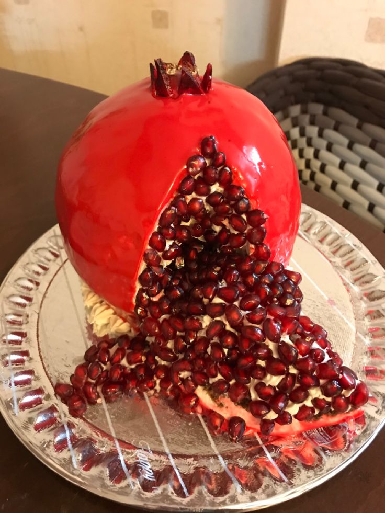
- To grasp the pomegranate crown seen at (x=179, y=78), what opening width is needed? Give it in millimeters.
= 35
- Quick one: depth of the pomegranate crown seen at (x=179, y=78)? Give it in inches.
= 17.8
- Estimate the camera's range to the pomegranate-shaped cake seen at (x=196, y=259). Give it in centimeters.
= 46.9
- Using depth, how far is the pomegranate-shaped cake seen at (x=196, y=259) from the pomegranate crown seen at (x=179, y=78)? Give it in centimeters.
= 10.8
